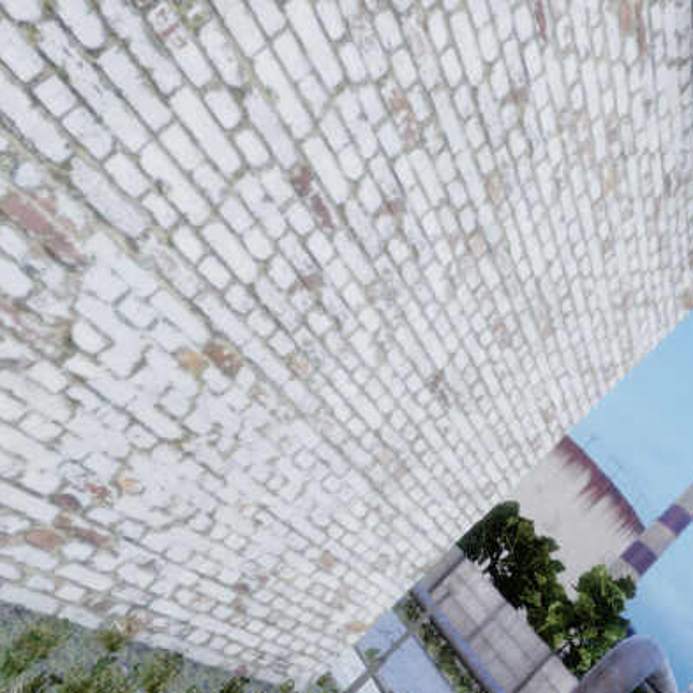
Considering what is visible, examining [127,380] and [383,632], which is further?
[383,632]

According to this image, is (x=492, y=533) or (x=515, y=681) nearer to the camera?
(x=515, y=681)

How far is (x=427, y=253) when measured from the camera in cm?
698

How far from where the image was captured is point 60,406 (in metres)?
5.51

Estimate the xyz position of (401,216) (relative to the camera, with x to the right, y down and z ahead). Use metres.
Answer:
(0.64, -1.50, 6.51)

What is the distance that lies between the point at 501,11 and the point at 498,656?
26.1 m

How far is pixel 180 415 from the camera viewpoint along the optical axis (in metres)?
6.24

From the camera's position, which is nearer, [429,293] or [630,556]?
[429,293]

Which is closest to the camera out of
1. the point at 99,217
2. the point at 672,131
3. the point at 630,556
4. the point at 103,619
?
the point at 99,217

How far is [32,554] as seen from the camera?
6109 millimetres

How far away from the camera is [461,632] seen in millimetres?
26078

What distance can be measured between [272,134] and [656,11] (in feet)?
17.8

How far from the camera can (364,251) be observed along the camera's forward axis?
6471 millimetres

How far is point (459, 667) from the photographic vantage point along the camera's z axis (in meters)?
25.2

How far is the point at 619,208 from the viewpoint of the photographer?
8541 millimetres

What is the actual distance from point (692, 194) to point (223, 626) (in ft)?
33.5

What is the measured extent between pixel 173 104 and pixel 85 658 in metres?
6.06

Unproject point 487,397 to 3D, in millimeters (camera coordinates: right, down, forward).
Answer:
(2301, 836, 9057)

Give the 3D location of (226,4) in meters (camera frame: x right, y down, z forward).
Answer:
(-0.96, -2.77, 4.64)

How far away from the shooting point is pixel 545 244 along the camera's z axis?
8.03 metres

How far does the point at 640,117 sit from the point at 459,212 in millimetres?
3281

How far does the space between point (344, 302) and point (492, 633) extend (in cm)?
2413

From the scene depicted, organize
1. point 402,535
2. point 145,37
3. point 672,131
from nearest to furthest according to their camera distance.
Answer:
point 145,37, point 672,131, point 402,535
